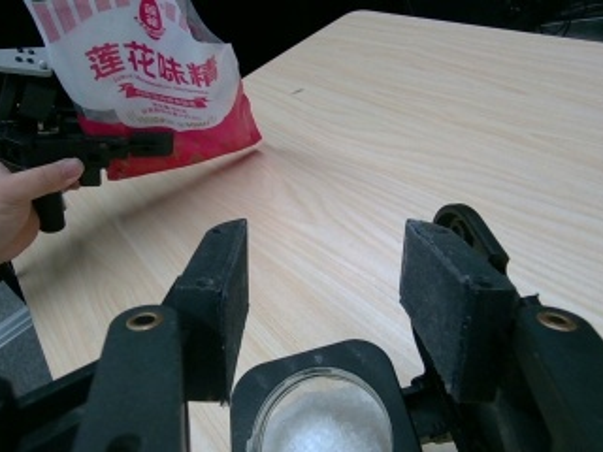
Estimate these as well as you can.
(1) Which has the lower depth value, the spot at [68, 204] or the jar located at [321, 420]?
Solution: the jar located at [321, 420]
(2) Give the depth of the bag located at [157, 78] relative to the camera.
Solution: 0.317m
(3) From this vantage point, how far off is the spot at [176, 251]?
Solution: 0.373m
(4) the depth at the spot at [396, 25]?
Solution: 0.573m
(5) distance from camera to the spot at [426, 112]?
Solution: 0.422m
